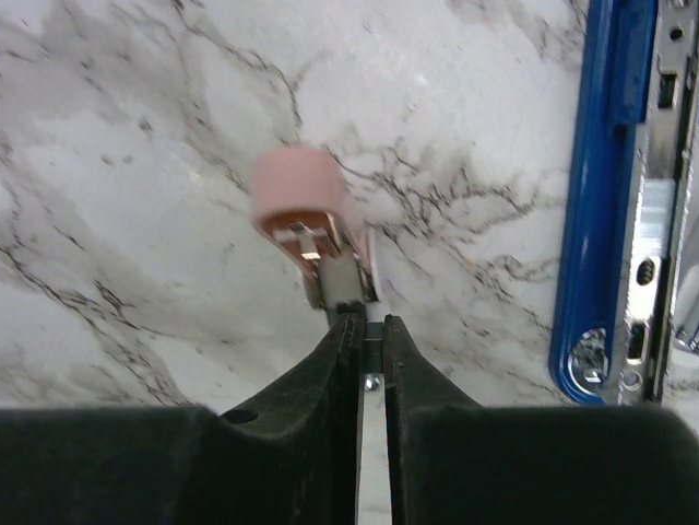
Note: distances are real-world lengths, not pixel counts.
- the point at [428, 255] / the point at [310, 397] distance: 10.5 centimetres.
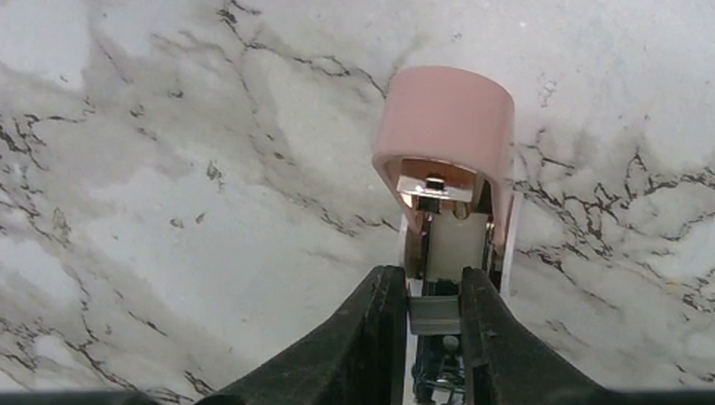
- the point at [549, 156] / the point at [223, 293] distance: 10.4 centimetres.
